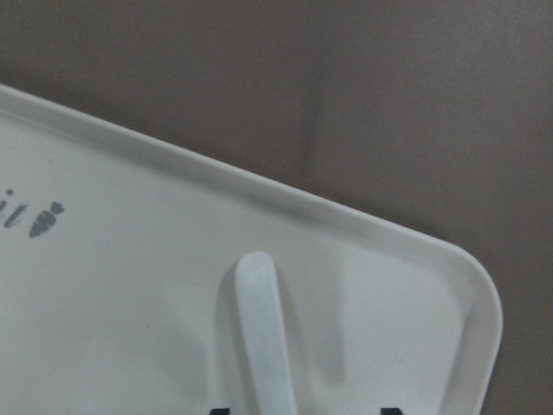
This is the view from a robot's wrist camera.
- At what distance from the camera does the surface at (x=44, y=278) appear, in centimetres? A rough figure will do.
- Approximately 16 centimetres.
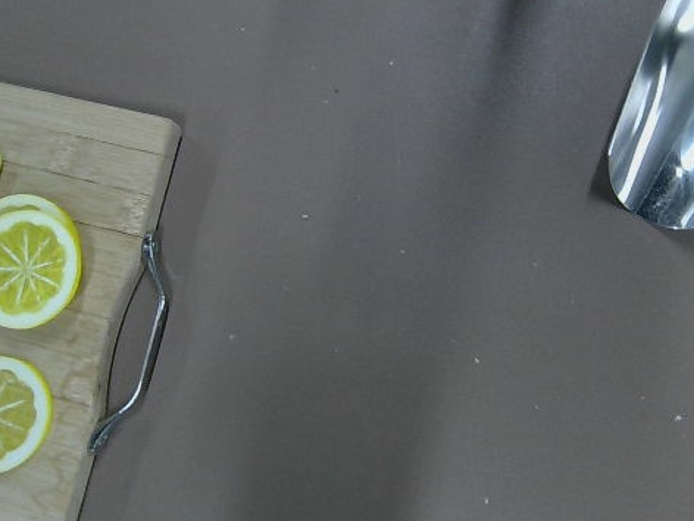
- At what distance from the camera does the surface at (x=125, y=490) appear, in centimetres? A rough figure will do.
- Approximately 36 centimetres.
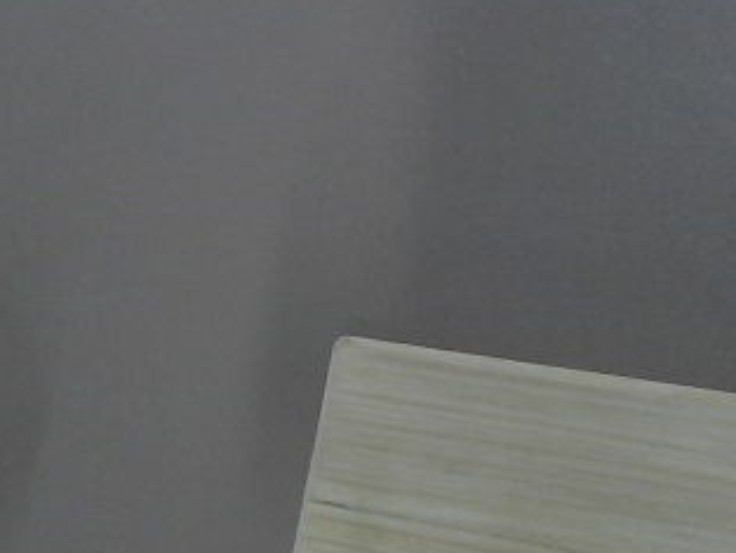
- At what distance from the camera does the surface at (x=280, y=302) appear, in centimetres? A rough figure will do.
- Approximately 30 centimetres.
